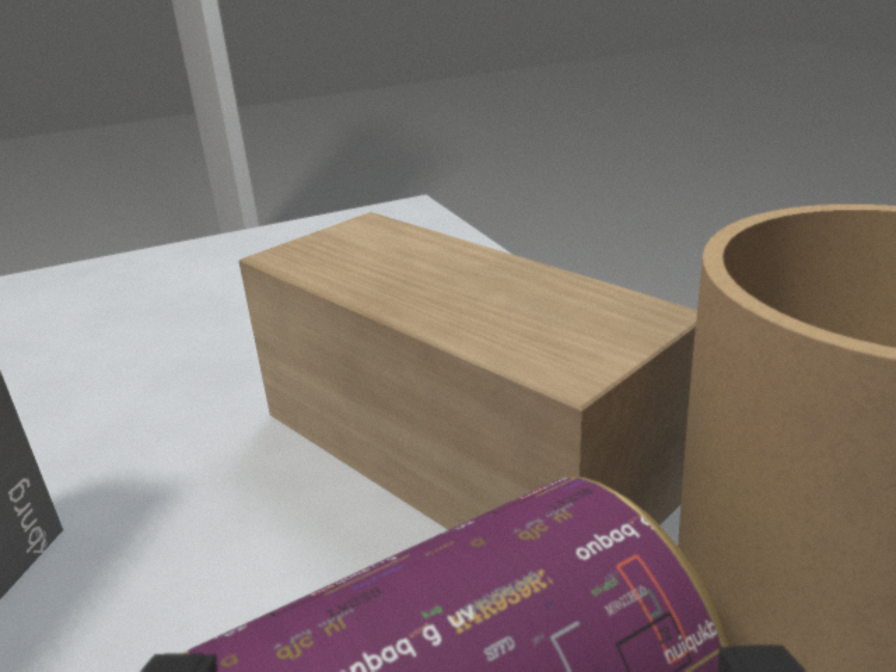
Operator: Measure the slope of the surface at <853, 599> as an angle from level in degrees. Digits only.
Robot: 88
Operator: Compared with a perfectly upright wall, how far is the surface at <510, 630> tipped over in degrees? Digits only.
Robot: 71
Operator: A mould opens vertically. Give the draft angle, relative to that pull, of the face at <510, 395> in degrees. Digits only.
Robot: 0
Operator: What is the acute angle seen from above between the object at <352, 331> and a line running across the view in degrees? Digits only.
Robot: 44
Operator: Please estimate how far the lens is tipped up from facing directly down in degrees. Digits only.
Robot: 61
